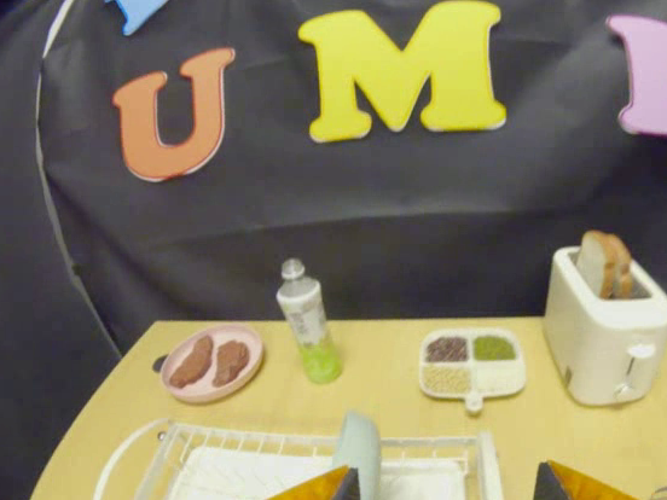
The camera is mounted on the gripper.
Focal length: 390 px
Prompt: Let me know whether the pink dish is farther from the camera than 30 cm. Answer yes or no.
Response: Yes

Prompt: How far does the camera sit from the surface at <262, 449>?
Response: Approximately 44.1 cm

Prompt: Please tell me the depth of the table at pixel <535, 428> as seen from the camera.
Response: Approximately 38.8 cm

Prompt: Locate a white toaster and estimate the distance from the camera (centimetres).
Response: <608, 342>, 34.8 cm

